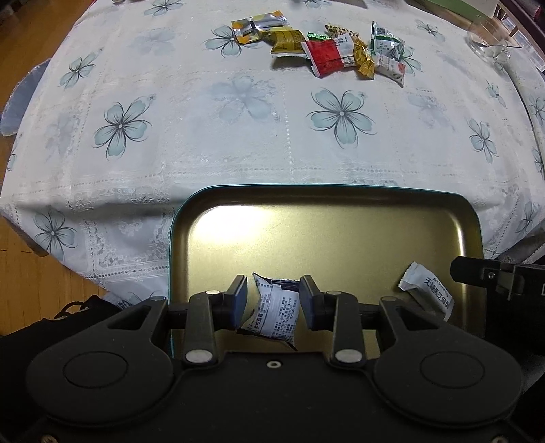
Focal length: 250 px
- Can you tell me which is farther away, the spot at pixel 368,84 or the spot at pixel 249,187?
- the spot at pixel 368,84
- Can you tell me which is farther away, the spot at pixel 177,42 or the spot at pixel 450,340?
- the spot at pixel 177,42
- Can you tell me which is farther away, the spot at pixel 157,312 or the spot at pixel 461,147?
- the spot at pixel 461,147
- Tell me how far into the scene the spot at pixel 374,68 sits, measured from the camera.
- 11.0 inches
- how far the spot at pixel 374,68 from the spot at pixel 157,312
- 14.2 inches
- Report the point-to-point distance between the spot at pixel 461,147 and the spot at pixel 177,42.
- 16.9 inches
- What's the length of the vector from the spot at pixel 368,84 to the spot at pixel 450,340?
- 12.5 inches
